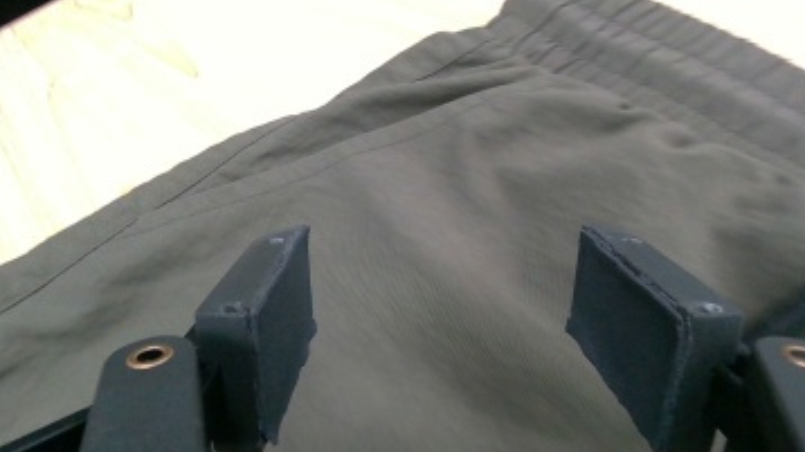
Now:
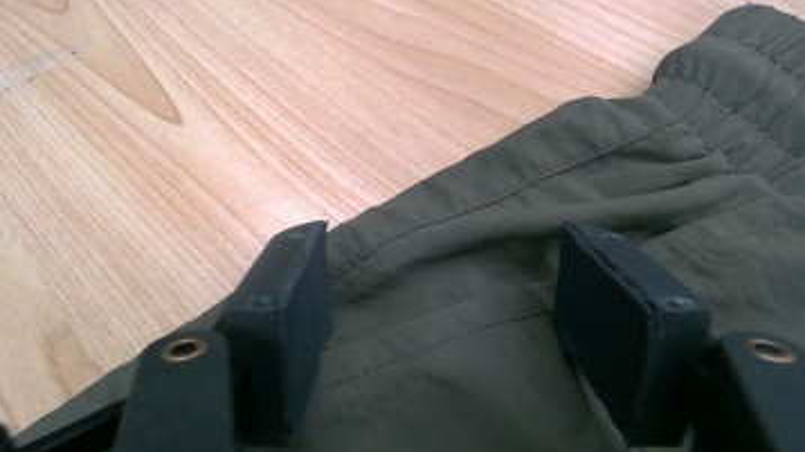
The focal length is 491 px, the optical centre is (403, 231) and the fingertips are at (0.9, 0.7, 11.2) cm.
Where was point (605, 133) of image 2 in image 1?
[447, 52]
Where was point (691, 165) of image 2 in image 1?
[500, 63]
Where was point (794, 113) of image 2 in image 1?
[573, 28]
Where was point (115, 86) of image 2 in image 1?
[159, 58]
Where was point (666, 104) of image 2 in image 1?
[491, 30]
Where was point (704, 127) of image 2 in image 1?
[517, 42]
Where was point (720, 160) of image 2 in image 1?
[521, 60]
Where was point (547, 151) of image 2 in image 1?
[411, 67]
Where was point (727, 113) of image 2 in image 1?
[531, 32]
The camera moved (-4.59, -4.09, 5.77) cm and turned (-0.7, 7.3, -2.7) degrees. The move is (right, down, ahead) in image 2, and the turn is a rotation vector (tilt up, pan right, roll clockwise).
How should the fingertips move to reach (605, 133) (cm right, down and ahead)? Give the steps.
In image 1: (447, 52)
Lens distortion: small
Corrected for the turn = (447, 52) rotated by (0.7, -7.3, 2.7) degrees = (393, 47)
Parallax in x = 393 - 605 = -212 px
Pixels from centre = 393 - 403 = -10 px
Depth = (focal length · move right - pixels from centre · move ahead) / parallax = (491 · (-4.59) - (-10) · 5.77) / (-212) = (-2253.69 - (-57.7)) / (-212) = -2195.99 / (-212) = 10.4 cm
Right of the camera = (x - centre x) · depth / focal length = (605 - 403) · 10.4 / 491 = 4.3 cm
Down from the camera = (y - centre y) · depth / focal length = (133 - 231) · 10.4 / 491 = -2.1 cm
Offset = (right, down, depth) - fingertips = (4.3, -2.1, 10.4) - (0.9, 0.7, 11.2) = (3.4, -2.8, -0.8) cm
Between the fingers? no
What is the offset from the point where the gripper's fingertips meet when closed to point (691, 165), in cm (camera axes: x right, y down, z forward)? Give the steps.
In image 1: (500, 63)
Lens distortion: small
Corrected for the turn = (500, 63) rotated by (0.7, -7.3, 2.7) degrees = (444, 63)
Parallax in x = 444 - 691 = -247 px
Pixels from centre = 444 - 403 = 41 px
Depth = (focal length · move right - pixels from centre · move ahead) / parallax = (491 · (-4.59) - 41 · 5.77) / (-247) = (-2253.69 - 236.57) / (-247) = -2490.26 / (-247) = 10.1 cm
Right of the camera = (x - centre x) · depth / focal length = (691 - 403) · 10.1 / 491 = 5.9 cm
Down from the camera = (y - centre y) · depth / focal length = (165 - 231) · 10.1 / 491 = -1.4 cm
Offset = (right, down, depth) - fingertips = (5.9, -1.4, 10.1) - (0.9, 0.7, 11.2) = (5.0, -2.1, -1.1) cm
Between the fingers? no
